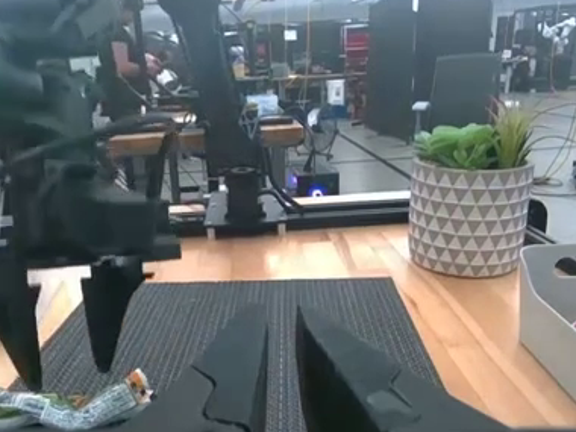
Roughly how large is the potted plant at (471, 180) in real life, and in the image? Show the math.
Physical size ≈ 17.2 cm
Edge pixels: (458, 274), (479, 124)
Apparent size = √((479 − 458)² + (274 − 124)²) = 151 px
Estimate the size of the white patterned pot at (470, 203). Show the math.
Physical size ≈ 12.0 cm
Edge pixels: (467, 276), (472, 172)
Apparent size = √((472 − 467)² + (276 − 172)²) = 104 px
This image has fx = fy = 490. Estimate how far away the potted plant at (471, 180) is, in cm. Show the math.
Distance from the camera = focal length × physical size ÷ apparent size = 490 × 17.2 ÷ 151 = 55.8 cm
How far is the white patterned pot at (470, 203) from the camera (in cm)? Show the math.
Distance from the camera = focal length × physical size ÷ apparent size = 490 × 12.0 ÷ 104 = 56.5 cm
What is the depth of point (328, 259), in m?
0.64
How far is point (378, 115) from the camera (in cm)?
438.7
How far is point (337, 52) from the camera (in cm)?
431.5
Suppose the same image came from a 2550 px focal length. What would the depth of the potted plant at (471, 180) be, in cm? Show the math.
Distance from the camera = focal length × physical size ÷ apparent size = 2550 × 17.2 ÷ 151 = 290.5 cm
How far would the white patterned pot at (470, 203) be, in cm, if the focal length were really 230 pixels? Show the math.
Distance from the camera = focal length × physical size ÷ apparent size = 230 × 12.0 ÷ 104 = 26.5 cm
